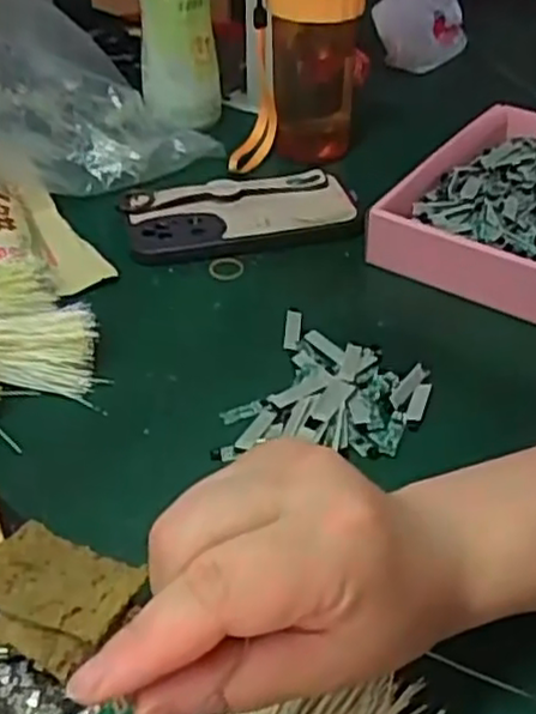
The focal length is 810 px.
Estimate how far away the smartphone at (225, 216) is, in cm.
55.4
